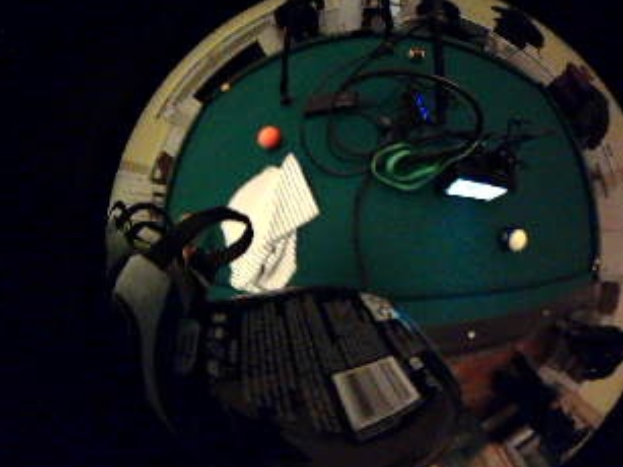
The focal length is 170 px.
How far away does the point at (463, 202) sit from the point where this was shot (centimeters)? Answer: Roughly 22.4cm.
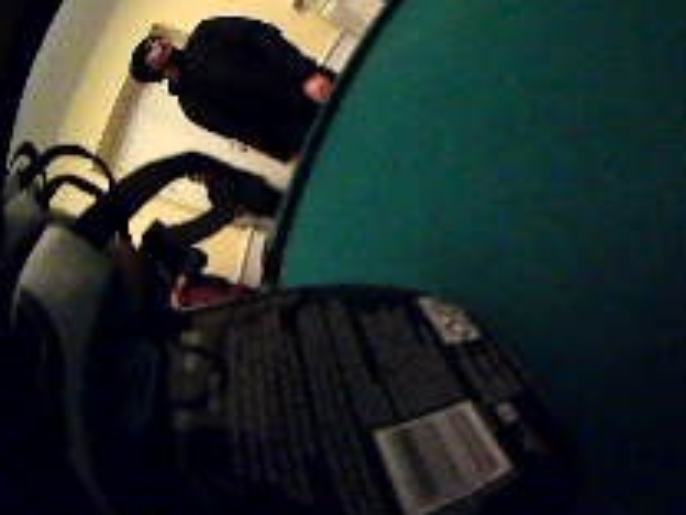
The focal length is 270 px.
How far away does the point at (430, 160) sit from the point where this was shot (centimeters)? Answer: Roughly 20.4cm.
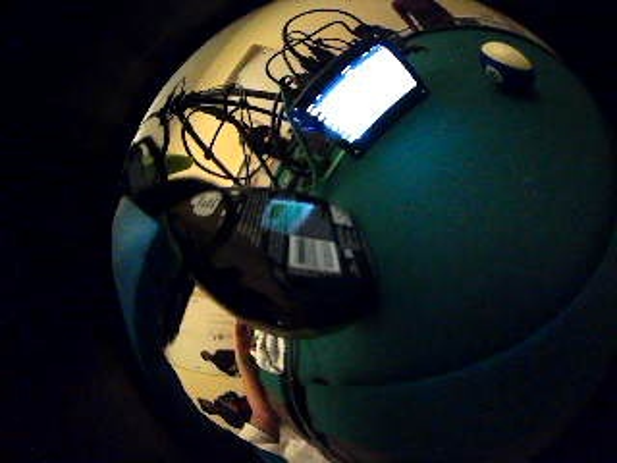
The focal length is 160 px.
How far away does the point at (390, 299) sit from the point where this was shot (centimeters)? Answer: Roughly 10.9cm.
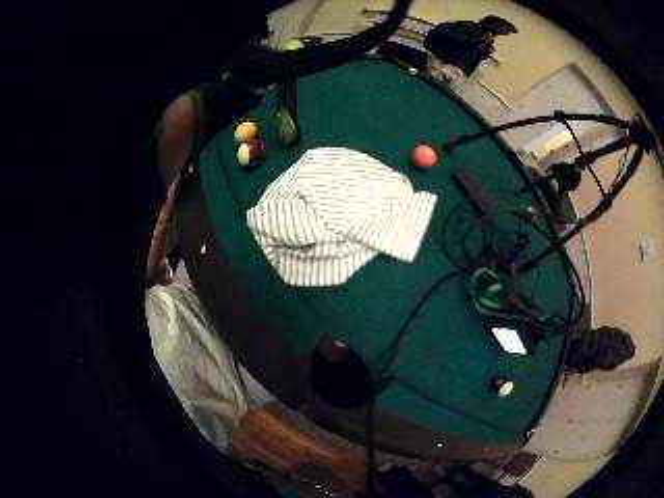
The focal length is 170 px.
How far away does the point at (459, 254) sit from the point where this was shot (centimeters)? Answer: Roughly 36.5cm.
